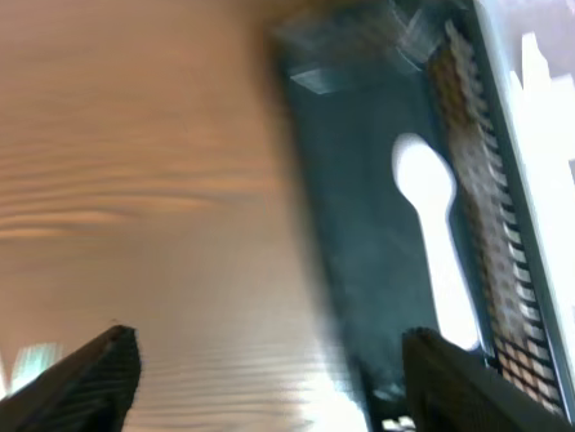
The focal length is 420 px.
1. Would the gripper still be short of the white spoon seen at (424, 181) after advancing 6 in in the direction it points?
Yes.
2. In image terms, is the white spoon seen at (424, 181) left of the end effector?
No.
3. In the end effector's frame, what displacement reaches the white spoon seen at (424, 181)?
4.6 in right, 2.0 in down, 8.4 in forward.
